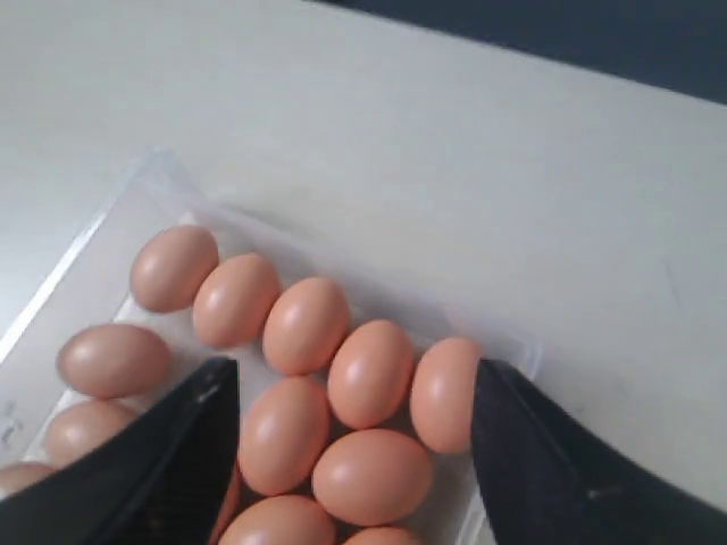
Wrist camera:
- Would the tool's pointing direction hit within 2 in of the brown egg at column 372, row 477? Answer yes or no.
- no
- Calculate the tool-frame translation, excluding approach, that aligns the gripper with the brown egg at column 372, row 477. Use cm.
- 0.6 cm right, 10.8 cm down.
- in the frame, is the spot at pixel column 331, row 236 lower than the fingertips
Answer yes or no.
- No.
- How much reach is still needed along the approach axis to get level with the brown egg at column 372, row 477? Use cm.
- 9.5 cm forward.
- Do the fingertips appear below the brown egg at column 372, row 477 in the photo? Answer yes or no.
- No.
